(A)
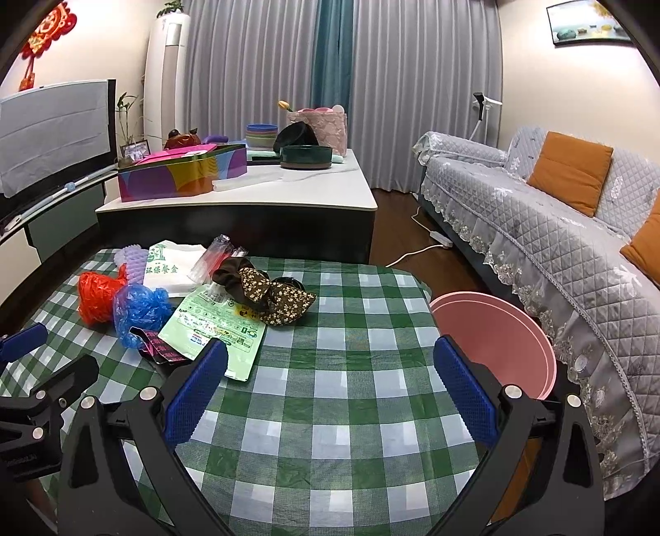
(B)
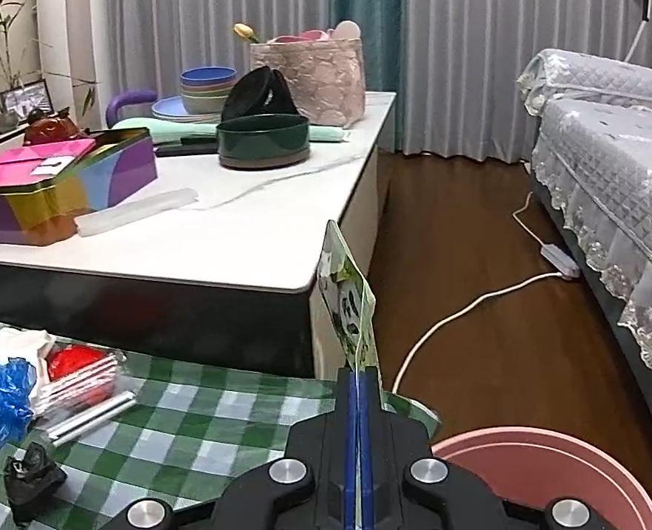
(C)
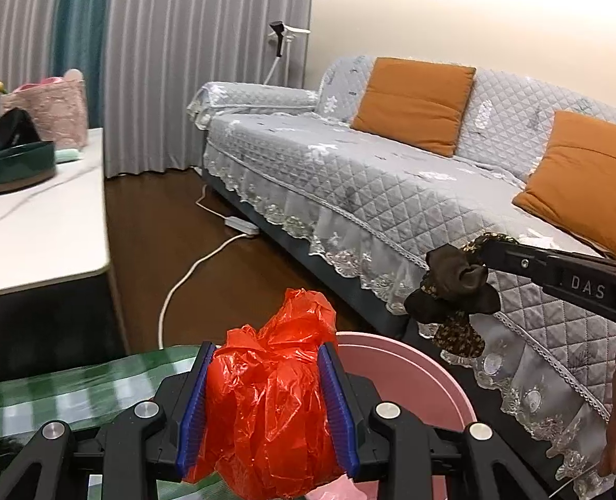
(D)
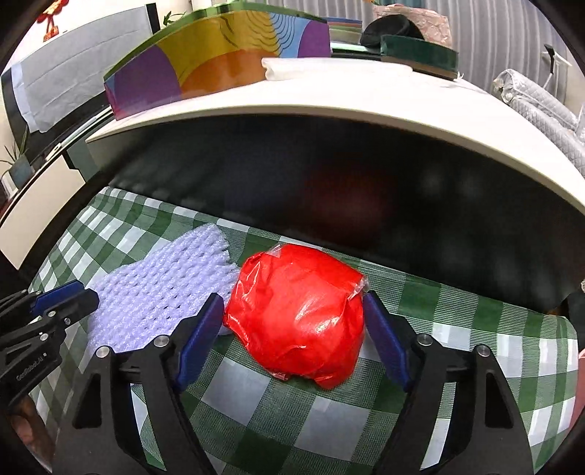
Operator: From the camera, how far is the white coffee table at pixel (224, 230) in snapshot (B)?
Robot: Approximately 45.8 cm.
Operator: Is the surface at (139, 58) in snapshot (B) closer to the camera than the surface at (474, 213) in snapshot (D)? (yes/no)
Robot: No.
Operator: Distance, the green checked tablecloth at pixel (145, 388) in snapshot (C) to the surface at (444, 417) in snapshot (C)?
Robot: Approximately 32.6 cm.
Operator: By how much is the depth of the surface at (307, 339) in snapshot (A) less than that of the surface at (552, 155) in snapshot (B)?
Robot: 100.4 cm.
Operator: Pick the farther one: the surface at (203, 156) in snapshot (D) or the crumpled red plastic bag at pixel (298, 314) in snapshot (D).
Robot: The surface at (203, 156) in snapshot (D).
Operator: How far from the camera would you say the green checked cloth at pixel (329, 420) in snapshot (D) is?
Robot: Approximately 8.7 cm.
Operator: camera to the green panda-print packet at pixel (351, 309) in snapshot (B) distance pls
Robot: Approximately 13.6 cm.
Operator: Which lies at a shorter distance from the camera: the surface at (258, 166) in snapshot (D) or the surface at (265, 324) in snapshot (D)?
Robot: The surface at (265, 324) in snapshot (D).
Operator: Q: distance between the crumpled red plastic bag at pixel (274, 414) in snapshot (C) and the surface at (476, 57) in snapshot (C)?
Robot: Approximately 151.6 cm.
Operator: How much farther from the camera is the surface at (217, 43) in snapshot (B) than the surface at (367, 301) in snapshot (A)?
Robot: 170.8 cm.
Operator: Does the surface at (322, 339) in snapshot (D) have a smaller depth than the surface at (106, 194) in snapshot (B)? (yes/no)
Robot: Yes.
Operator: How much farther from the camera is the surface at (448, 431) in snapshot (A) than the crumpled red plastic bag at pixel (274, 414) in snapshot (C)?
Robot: 8.6 cm.
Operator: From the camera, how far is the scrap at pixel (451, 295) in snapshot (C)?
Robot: Approximately 19.0 cm.
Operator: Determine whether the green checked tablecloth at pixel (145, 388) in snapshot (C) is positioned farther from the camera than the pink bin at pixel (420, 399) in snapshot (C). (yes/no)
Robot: No.
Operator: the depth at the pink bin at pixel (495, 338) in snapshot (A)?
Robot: Approximately 40.7 cm.
